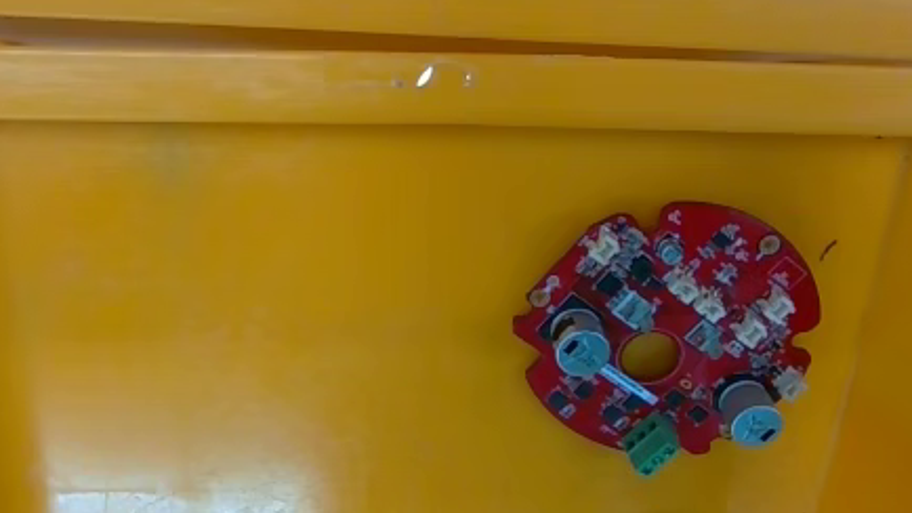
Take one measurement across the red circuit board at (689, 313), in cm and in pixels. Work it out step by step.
Physical size ≈ 9.0 cm
Edge pixels: (543, 403), (792, 251)
Size in pixels = √((792 − 543)² + (403 − 251)²) = 292 px
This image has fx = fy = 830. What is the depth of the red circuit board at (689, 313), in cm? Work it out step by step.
Depth = focal length × physical size ÷ size in pixels = 830 × 9.0 ÷ 292 = 25.6 cm
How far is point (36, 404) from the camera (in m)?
0.266
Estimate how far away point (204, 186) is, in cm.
24.2
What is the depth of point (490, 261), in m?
0.256
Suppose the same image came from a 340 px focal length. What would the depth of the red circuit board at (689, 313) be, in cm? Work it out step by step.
Depth = focal length × physical size ÷ size in pixels = 340 × 9.0 ÷ 292 = 10.5 cm
